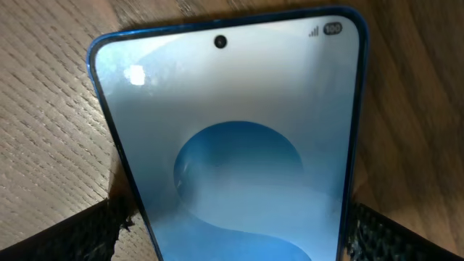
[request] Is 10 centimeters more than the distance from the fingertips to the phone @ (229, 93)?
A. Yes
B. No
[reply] A
